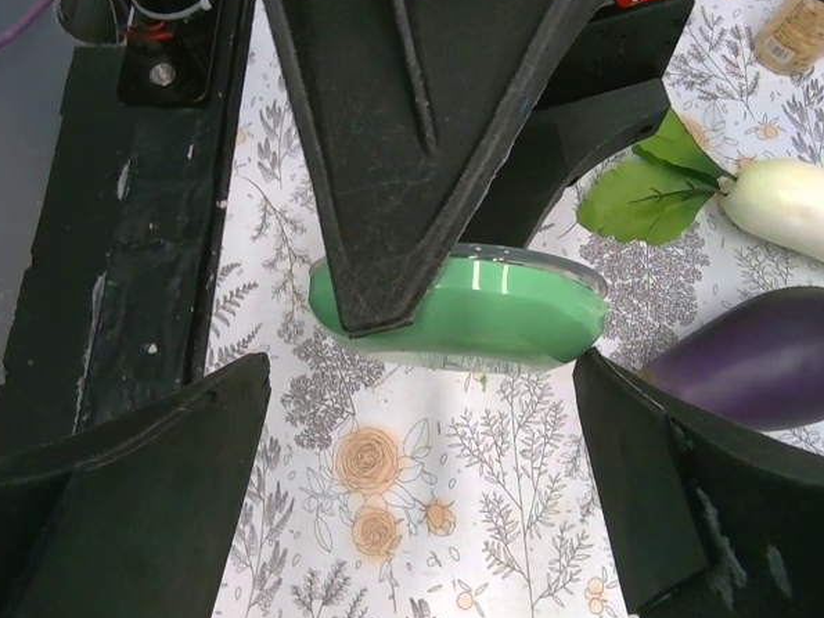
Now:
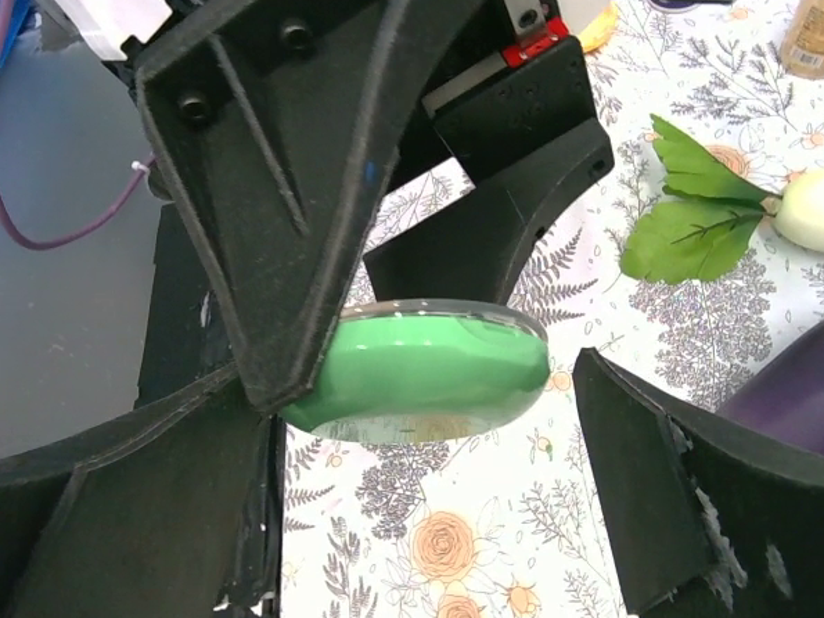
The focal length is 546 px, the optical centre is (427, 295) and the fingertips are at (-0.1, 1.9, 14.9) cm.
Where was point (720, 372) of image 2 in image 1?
[649, 330]
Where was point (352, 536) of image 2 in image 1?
[273, 442]
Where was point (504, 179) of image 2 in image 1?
[556, 116]
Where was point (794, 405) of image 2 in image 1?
[720, 370]
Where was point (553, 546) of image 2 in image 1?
[474, 470]
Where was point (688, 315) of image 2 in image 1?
[631, 273]
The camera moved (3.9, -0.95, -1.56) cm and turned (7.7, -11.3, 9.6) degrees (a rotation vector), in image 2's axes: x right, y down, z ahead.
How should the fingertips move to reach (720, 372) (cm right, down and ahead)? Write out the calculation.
Same point in image 1: (649, 330)
Lens distortion: small
With the camera's turn undone = (649, 330) rotated by (-7.7, 11.3, -9.6) degrees = (801, 360)
Disparity in x = 801 − 720 = 81 px
Pixels from centre = 801 − 427 = 374 px
Depth = (focal length × move right − pixels from centre × move ahead) ÷ disparity = (546 × 3.9 − 374 × (-1.56)) ÷ 81 = (2129.4 − (-583.44)) ÷ 81 = 2712.84 ÷ 81 = 33.5 cm
Right of the camera ≈ 18.2 cm
Down from the camera ≈ 4.7 cm
From the fingertips = (right, down, depth) − fingertips = (18.2, 4.7, 33.5) − (-0.1, 1.9, 14.9) = (18.3, 2.8, 18.6) cm
Is that point where the fingertips would close? no
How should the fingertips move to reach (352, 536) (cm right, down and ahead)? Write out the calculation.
Same point in image 1: (273, 442)
Lens distortion: small
With the camera's turn undone = (273, 442) rotated by (-7.7, 11.3, -9.6) degrees = (412, 533)
Disparity in x = 412 − 352 = 60 px
Pixels from centre = 412 − 427 = -15 px
Depth = (focal length × move right − pixels from centre × move ahead) ÷ disparity = (546 × 3.9 − (-15) × (-1.56)) ÷ 60 = (2129.4 − 23.4) ÷ 60 = 2106 ÷ 60 = 35.1 cm
Right of the camera ≈ -4.8 cm
Down from the camera ≈ 15.7 cm
From the fingertips = (right, down, depth) − fingertips = (-4.8, 15.7, 35.1) − (-0.1, 1.9, 14.9) = (-4.7, 13.8, 20.2) cm
Is that point where the fingertips would close? no
